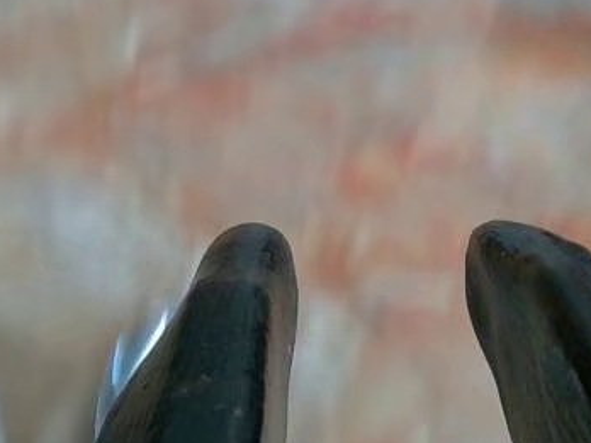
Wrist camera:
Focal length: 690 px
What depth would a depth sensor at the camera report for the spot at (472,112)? 0.36 m.
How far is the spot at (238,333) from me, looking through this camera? 0.07 m.
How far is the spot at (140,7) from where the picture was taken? 0.40 m.
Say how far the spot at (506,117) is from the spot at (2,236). 0.25 m.
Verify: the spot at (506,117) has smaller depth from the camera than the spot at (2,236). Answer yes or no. No.
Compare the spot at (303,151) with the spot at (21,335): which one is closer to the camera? The spot at (21,335).
